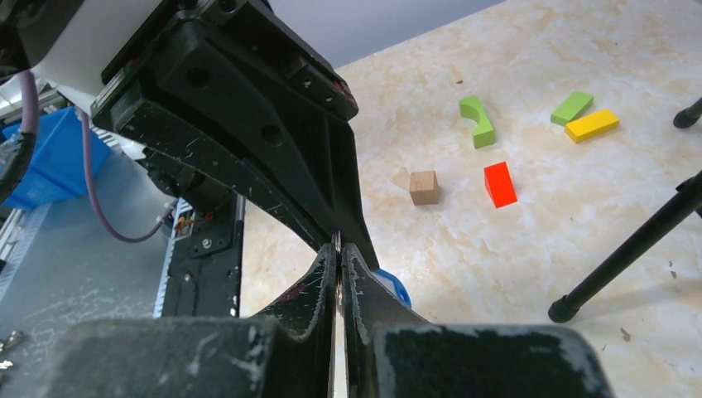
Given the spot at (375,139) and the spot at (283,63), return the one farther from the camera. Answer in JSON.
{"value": "spot at (375,139)"}
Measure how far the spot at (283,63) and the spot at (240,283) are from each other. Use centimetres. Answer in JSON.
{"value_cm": 38.1}
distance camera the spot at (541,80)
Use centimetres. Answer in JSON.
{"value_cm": 50.3}
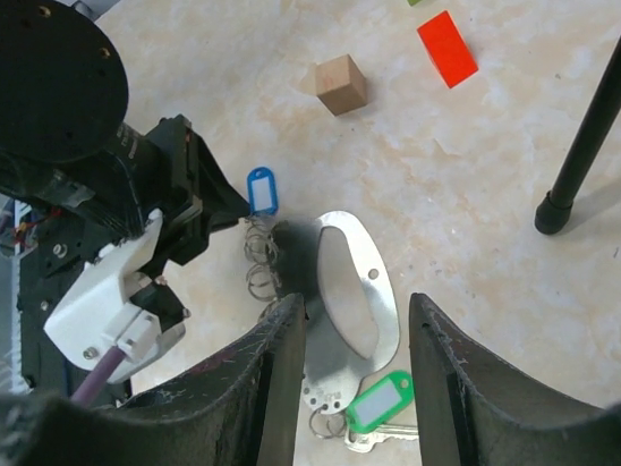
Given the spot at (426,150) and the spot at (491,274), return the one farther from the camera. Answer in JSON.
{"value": "spot at (426,150)"}
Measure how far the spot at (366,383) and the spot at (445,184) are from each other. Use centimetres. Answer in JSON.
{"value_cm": 14.3}
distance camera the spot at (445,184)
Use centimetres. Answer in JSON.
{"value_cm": 33.0}
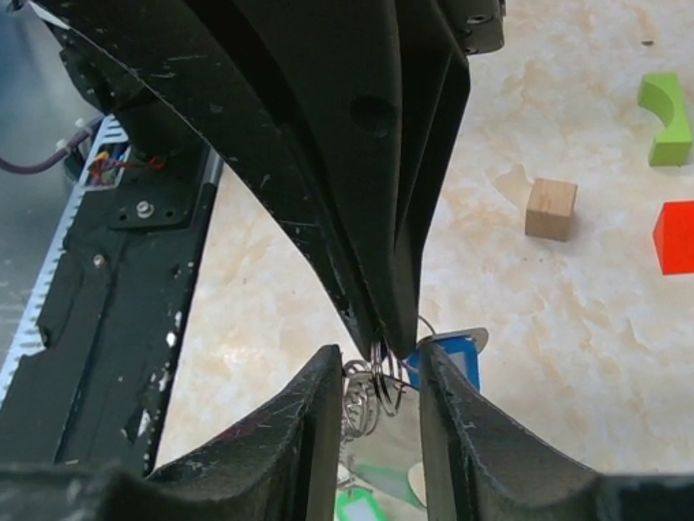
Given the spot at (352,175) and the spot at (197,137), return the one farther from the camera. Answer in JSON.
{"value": "spot at (197,137)"}
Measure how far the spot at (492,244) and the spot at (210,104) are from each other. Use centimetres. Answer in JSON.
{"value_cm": 34.2}
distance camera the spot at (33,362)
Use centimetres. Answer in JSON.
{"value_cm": 43.8}
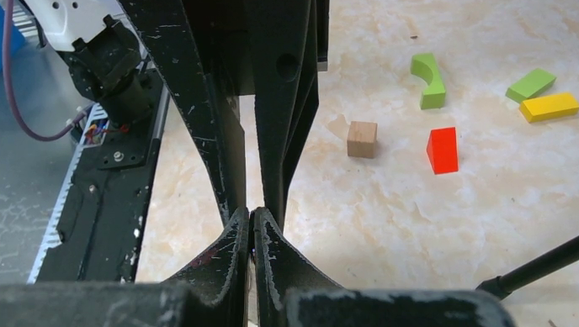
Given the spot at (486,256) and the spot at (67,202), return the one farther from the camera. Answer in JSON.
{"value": "spot at (67,202)"}
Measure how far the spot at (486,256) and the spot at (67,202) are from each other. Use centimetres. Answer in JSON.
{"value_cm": 48.2}
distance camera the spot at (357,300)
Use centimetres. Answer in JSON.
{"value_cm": 3.3}
